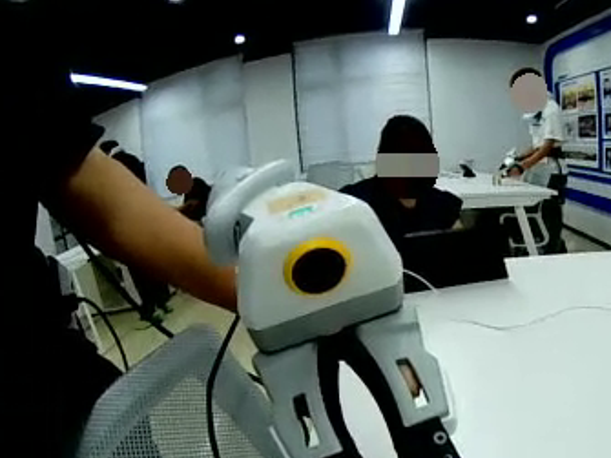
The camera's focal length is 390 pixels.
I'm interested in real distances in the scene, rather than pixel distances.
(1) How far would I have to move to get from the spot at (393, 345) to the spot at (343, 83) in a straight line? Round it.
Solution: about 4.9 m
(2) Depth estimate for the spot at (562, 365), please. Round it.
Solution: about 0.4 m
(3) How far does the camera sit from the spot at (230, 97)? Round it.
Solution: about 4.9 m
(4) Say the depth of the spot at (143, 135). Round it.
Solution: about 5.2 m
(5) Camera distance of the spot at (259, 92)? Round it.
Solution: about 4.8 m
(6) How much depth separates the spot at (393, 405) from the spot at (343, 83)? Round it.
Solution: about 4.5 m
